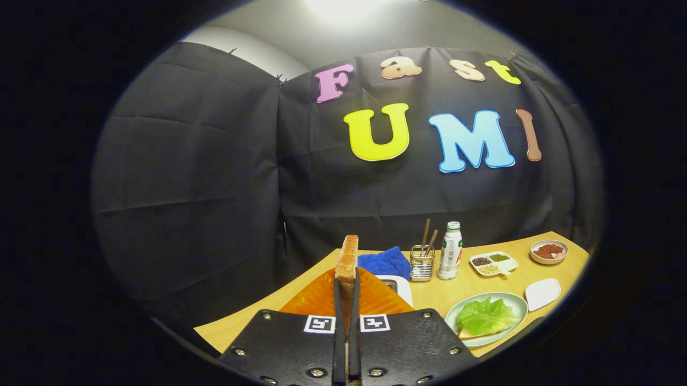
**The blue cloth near (386, 261) is how far from the spot at (263, 283)? I need it in cm. Reply in plain English.**
~71 cm

**Work out how far the white bottle near (450, 251) is from the camera's viewpoint. I need it in cm. Reply in plain English.**
I'd estimate 41 cm.

**I want the one farther from the camera, the white toaster near (398, 287) or the blue cloth near (386, 261). Reply in plain English.**
The blue cloth.

